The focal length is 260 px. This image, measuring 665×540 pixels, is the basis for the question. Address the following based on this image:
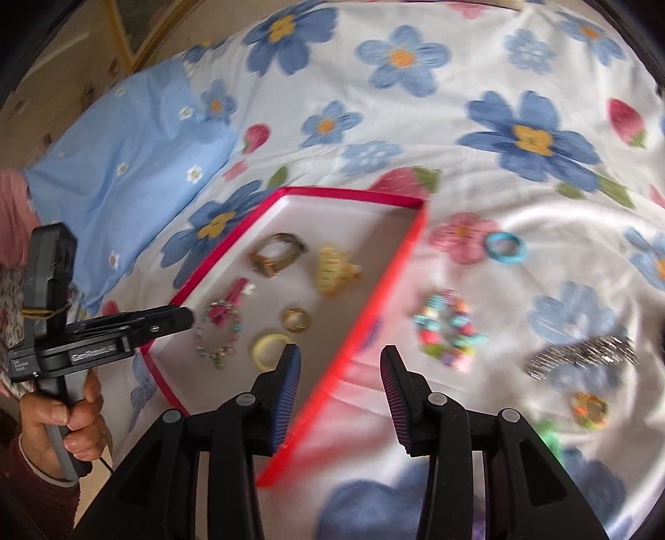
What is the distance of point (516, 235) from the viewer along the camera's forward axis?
213 millimetres

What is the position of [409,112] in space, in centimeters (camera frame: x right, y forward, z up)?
(14.5, 41.6, 34.6)

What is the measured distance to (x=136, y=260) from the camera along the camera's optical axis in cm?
47.2

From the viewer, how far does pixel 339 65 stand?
39.4 cm

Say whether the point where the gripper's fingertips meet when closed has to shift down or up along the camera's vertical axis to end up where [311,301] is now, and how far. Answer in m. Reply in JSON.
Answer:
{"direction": "up", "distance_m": 0.021}

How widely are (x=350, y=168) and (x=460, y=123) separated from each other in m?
0.242

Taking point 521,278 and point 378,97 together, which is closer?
point 521,278

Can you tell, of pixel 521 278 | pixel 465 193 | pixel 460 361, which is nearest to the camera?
pixel 460 361

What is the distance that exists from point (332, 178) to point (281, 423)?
1.382 ft

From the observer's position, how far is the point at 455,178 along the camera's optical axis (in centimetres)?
30.5

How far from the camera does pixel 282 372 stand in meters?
0.093

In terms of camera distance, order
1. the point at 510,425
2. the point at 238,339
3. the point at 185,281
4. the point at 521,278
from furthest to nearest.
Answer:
the point at 185,281 → the point at 238,339 → the point at 521,278 → the point at 510,425

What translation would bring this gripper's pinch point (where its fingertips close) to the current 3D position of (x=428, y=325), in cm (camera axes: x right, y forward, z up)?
(6.9, 5.7, 0.5)

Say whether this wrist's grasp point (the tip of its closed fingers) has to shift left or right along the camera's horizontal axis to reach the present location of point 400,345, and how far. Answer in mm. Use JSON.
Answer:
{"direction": "right", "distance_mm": 46}

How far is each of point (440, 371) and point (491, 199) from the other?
22.4 cm

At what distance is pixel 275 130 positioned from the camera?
570mm

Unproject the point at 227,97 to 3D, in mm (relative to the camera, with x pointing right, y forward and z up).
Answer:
(-323, 554, 553)

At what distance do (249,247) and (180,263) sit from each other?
19.8 cm

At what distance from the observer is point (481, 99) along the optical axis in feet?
1.101

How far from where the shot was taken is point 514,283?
0.188 m

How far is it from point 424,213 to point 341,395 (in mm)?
179

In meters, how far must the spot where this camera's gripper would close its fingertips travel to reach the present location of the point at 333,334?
0.075

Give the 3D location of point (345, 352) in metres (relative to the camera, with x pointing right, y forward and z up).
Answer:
(0.005, 0.164, -0.044)

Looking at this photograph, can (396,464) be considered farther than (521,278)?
No

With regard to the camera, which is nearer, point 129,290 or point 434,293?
point 434,293

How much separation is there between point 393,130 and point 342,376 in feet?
1.518

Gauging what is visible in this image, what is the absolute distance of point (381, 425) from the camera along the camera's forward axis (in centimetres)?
14.5
